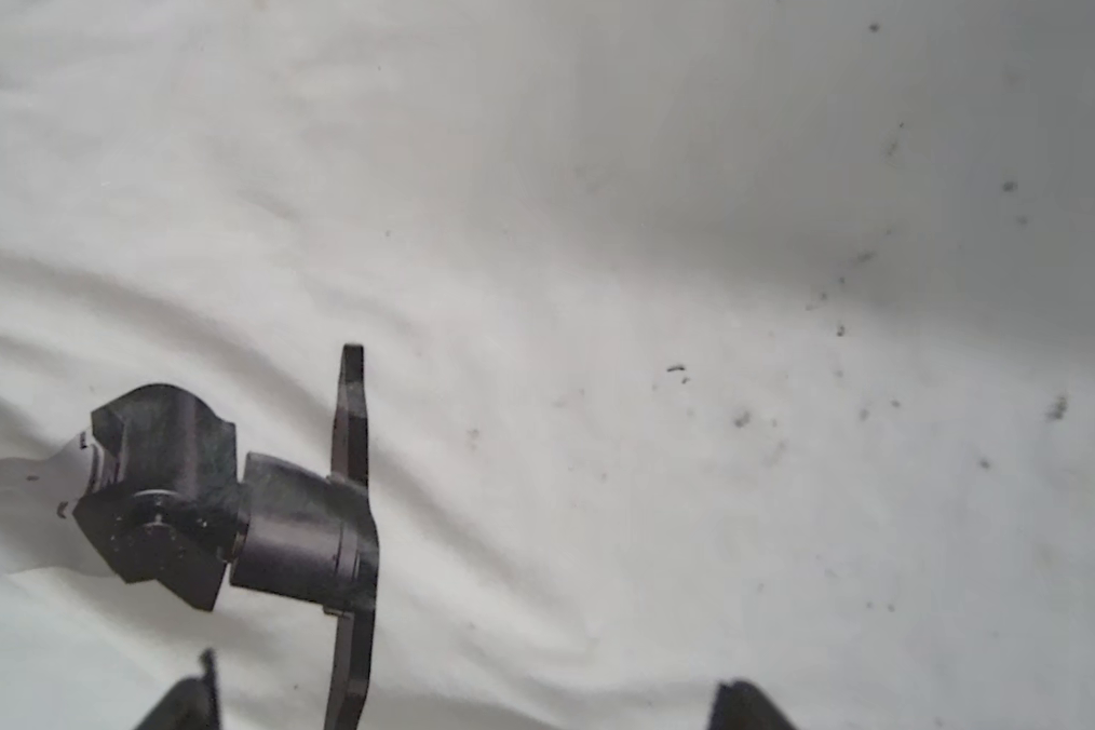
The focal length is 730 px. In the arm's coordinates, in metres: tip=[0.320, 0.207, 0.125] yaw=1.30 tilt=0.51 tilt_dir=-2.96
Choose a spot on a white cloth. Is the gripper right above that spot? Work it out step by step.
White cloth: pixel (557, 19)
Spot straight below the gripper: (547, 483)
Error right in the picture ≈ 0.004 m
Error up in the picture ≈ 0.120 m
Picture right, in the arm's axes = (cos(yaw), sin(yaw)) = (cos(1.30), sin(1.30)) = (0.267, 0.964)
Picture up, in the arm's axes = (-sin(yaw), cos(yaw)) = (-0.964, 0.267)
Move = error right × picture right + error up × picture up = 0.004 × (0.267, 0.964) + 0.120 × (-0.964, 0.267) = (-0.115, 0.036) m
Target = tip + move = (0.320, 0.207) + (-0.115, 0.036) = (0.205, 0.243) m
Distance to move = √((-0.115)² + 0.036²) = 0.121 m
Lined up (within 0.02 m)? 0.121 ≥ 0.02, so no
